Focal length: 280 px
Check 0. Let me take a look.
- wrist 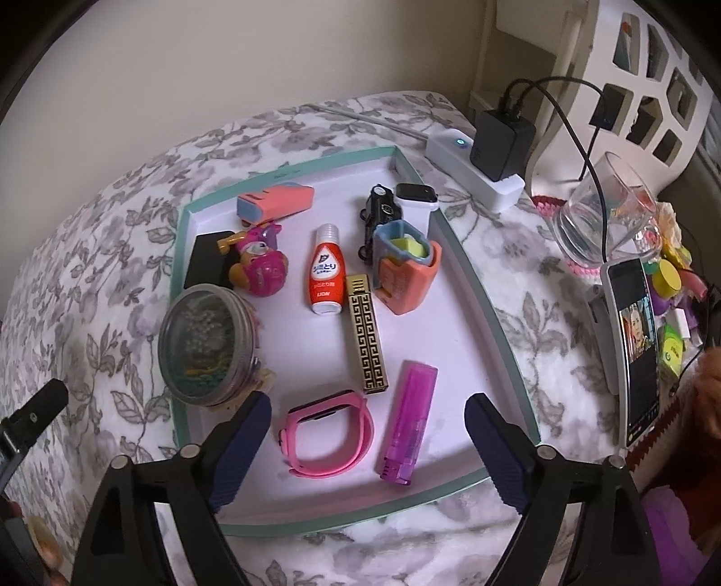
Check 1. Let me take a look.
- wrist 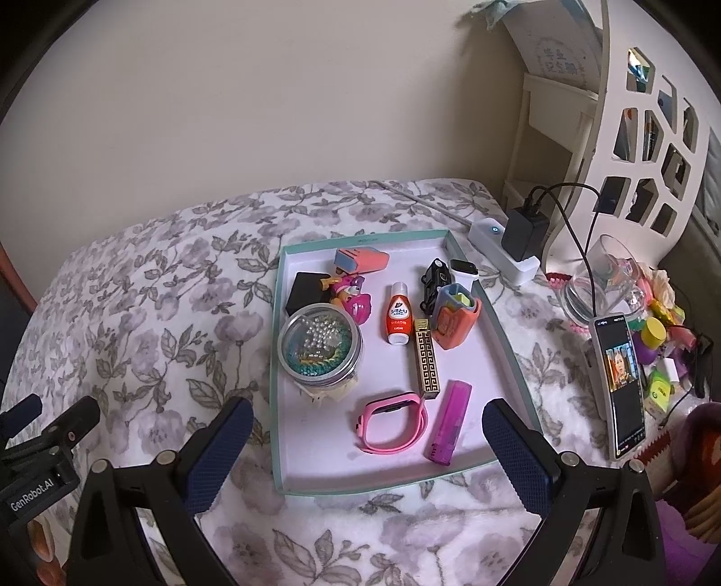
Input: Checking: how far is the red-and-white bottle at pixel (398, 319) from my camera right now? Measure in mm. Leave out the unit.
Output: 282
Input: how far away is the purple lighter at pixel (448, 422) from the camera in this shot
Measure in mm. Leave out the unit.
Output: 228
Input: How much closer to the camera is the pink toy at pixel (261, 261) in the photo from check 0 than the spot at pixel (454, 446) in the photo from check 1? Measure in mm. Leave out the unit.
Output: 30
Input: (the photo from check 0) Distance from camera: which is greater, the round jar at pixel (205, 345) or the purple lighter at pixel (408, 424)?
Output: purple lighter
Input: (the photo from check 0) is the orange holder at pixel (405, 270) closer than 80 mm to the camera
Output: no
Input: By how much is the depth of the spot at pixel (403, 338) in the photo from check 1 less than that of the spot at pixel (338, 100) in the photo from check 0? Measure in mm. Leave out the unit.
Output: 74
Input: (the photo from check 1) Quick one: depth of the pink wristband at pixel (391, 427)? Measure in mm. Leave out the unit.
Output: 236
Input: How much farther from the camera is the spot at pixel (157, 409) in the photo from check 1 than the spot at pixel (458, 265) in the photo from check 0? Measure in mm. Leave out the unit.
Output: 40
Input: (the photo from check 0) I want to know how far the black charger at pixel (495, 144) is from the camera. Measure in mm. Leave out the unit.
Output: 192
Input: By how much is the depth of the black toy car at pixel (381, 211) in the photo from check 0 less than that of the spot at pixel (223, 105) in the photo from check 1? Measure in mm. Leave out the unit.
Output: 170
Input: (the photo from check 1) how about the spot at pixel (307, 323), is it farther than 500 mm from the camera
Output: no
